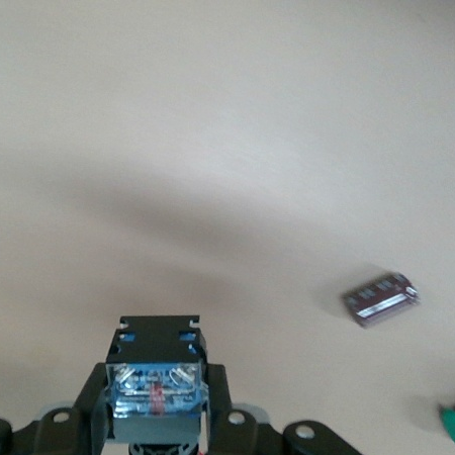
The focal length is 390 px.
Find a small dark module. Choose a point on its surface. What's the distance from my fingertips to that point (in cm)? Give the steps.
Where the fingertips would meet: at (161, 386), depth: about 16.4 cm
Small dark module: at (381, 297), depth: about 32.9 cm
Ahead = object depth - fingertip depth = 32.9 - 16.4 = 16.5 cm
Right of the fingertips: about 17.5 cm
Down from the fingertips: about -1.5 cm
Straight-line distance = sqrt(ahead^2 + right^2 + down^2) = sqrt(16.5^2 + 17.5^2 + (-1.5)^2) = 24.1 cm
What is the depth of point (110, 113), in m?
0.342
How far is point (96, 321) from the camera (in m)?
0.375
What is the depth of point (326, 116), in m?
0.330
